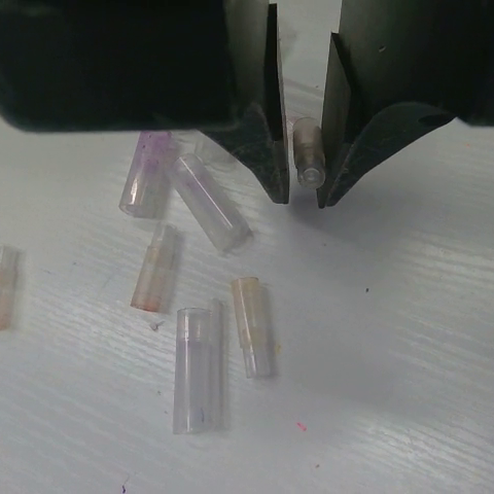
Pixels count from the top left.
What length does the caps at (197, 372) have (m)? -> about 0.040 metres
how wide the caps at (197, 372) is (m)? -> about 0.015 metres
